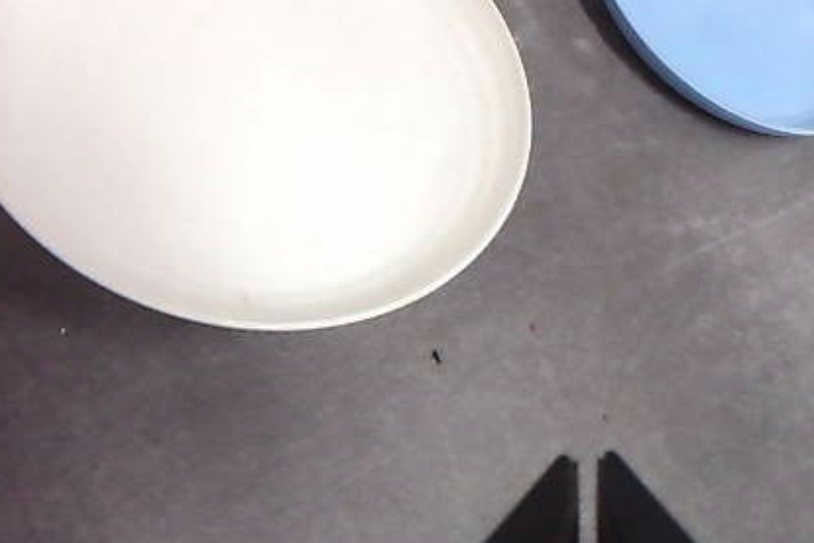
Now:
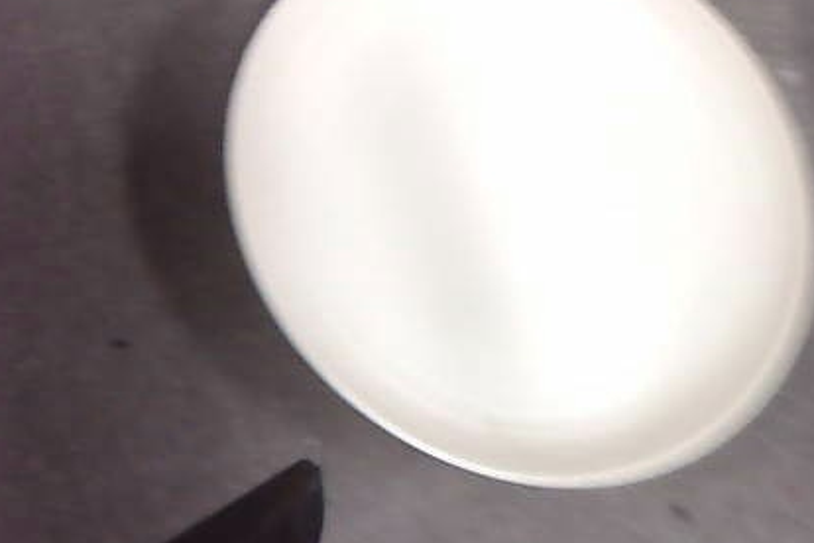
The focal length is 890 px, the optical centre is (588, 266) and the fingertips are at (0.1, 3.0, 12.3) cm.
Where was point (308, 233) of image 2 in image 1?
[39, 147]
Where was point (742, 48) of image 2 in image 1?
out of view
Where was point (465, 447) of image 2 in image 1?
[211, 309]
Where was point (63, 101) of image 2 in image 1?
out of view
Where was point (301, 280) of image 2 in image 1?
[36, 186]
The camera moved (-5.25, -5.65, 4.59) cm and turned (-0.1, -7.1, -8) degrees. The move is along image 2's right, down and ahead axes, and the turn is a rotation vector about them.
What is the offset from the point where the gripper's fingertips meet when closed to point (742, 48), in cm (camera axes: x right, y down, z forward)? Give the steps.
Same point in image 1: out of view, so can't triangulate
Estimated depth ≈ 35.6 cm
Right of the camera = (x - centre x) · depth / focal length = (742 - 588) · 35.6 / 890 = 6.2 cm
Down from the camera = (y - centre y) · depth / focal length = (48 - 266) · 35.6 / 890 = -8.7 cm
Offset = (right, down, depth) - fingertips = (6.2, -8.7, 35.6) - (0.1, 3.0, 12.3) = (6.1, -11.7, 23.3) cm
Between the fingers? no
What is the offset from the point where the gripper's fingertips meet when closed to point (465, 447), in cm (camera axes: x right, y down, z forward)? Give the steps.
Same point in image 1: (211, 309)
Lens distortion: small
Without the rotation = (211, 309) rotated by (0.1, 7.1, 8) degrees = (333, 262)
Shift in y = 262 - 447 = -185 px
Pixels from centre = 262 - 266 = -4 px
Depth = (focal length · move down - pixels from centre · move ahead) / shift = (890 · (-5.65) - (-4) · 4.59) / (-185) = (-5028.5 - (-18.36)) / (-185) = -5010.14 / (-185) = 27.1 cm
Right of the camera = (x - centre x) · depth / focal length = (465 - 588) · 27.1 / 890 = -3.7 cm
Down from the camera = (y - centre y) · depth / focal length = (447 - 266) · 27.1 / 890 = 5.5 cm
Offset = (right, down, depth) - fingertips = (-3.7, 5.5, 27.1) - (0.1, 3.0, 12.3) = (-3.8, 2.5, 14.8) cm
Between the fingers? no
